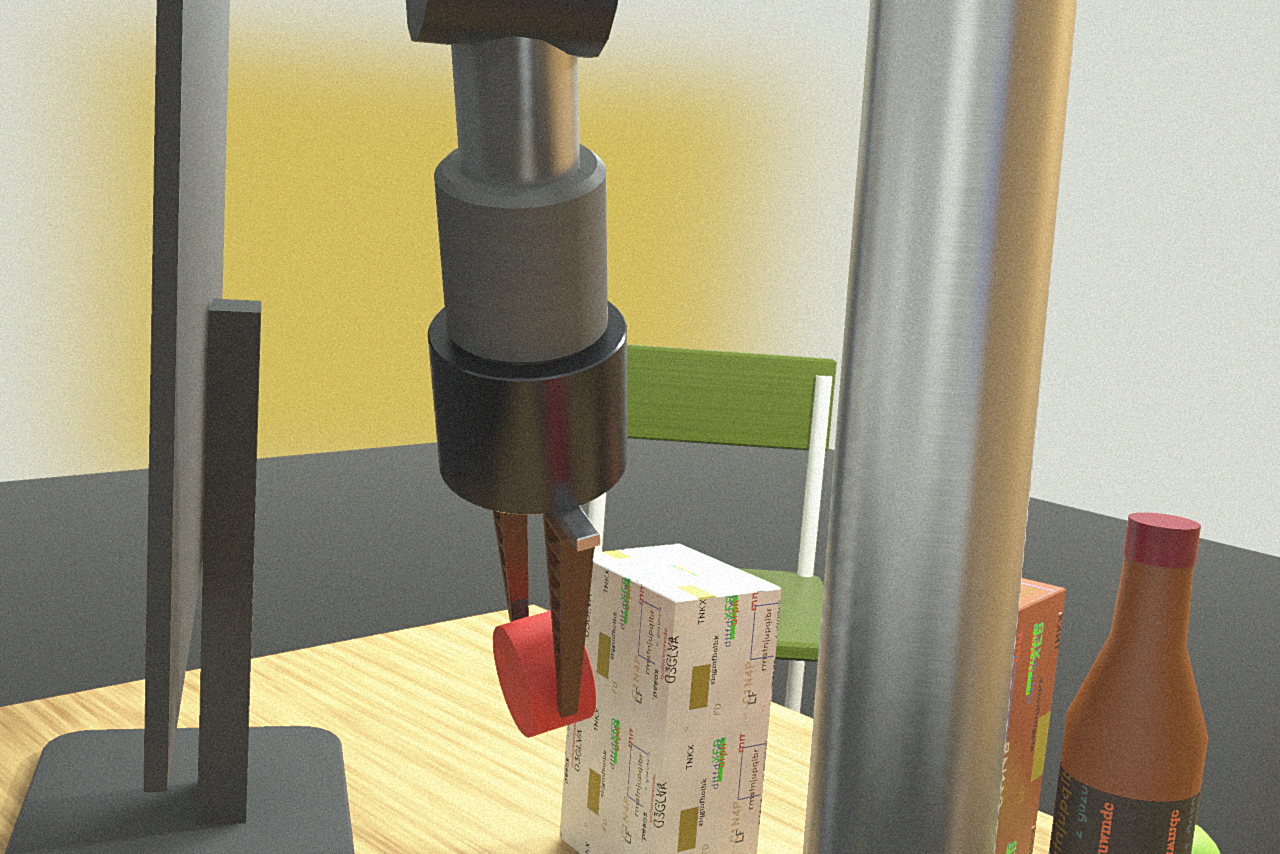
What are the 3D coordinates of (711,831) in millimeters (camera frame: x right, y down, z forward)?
(36, 205, 766)

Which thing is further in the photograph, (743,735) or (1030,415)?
(743,735)

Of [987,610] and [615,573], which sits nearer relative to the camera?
[987,610]

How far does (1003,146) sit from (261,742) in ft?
2.340

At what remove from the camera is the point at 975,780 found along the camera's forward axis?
1.051 feet

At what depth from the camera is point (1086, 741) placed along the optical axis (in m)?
0.655

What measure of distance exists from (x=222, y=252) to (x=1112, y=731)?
25.47 inches

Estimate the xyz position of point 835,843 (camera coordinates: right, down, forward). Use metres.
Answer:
(0.042, 0.091, 0.328)

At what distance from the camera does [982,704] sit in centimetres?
31.8

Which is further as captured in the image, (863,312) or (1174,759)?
(1174,759)

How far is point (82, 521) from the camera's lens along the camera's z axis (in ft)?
14.602

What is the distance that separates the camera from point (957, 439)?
30.7 centimetres

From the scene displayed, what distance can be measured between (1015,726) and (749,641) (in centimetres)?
13.5

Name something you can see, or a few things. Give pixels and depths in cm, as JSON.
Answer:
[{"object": "cap", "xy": [536, 676], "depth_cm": 63.5}]

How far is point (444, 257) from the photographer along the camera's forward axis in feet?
1.757

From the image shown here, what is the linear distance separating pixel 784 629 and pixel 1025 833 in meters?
1.608

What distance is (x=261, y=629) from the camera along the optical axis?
3603 millimetres

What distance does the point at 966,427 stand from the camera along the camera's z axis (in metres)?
0.307
